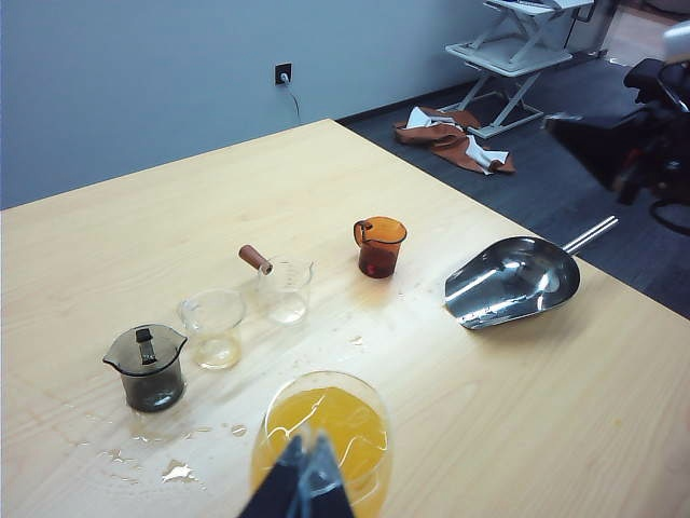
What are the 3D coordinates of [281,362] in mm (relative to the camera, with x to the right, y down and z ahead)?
(-77, 108, 519)

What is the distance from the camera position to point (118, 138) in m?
1.88

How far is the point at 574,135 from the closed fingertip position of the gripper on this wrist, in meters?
0.40

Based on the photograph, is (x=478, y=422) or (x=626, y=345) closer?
(x=478, y=422)

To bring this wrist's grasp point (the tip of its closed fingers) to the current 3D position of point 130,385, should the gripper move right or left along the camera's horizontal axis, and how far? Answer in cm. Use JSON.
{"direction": "left", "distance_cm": 18.7}

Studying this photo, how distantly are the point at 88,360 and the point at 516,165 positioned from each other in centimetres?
260.3

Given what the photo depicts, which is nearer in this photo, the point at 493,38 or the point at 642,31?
the point at 493,38

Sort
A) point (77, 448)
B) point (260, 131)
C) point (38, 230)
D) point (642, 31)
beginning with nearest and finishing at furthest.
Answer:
1. point (77, 448)
2. point (38, 230)
3. point (260, 131)
4. point (642, 31)

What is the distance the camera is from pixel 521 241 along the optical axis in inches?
26.03

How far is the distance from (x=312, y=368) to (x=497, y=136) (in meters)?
2.81

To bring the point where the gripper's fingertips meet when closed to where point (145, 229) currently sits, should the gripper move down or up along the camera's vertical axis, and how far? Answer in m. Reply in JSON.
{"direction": "up", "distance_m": 0.080}

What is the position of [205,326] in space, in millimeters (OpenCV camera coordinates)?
(-158, 70, 520)

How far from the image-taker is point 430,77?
3239mm

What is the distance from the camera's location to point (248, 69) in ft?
7.15

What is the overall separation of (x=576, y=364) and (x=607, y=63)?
4726mm

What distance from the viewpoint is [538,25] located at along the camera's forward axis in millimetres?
2810

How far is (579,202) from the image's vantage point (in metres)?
2.47

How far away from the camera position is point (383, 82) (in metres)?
2.94

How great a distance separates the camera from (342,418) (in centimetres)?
26.0

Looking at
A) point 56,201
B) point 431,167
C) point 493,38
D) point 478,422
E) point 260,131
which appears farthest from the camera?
point 493,38

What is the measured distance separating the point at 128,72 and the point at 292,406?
6.143ft

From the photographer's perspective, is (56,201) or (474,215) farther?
(474,215)

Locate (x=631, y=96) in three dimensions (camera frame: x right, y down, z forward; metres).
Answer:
(2.124, -1.256, 3.772)

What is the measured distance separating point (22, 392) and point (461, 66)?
350.3 centimetres

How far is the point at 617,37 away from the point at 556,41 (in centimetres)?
134.8

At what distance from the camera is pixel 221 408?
0.47 metres

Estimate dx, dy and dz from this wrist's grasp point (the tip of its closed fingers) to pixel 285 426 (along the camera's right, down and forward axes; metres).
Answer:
(-0.026, 0.047, 0.156)
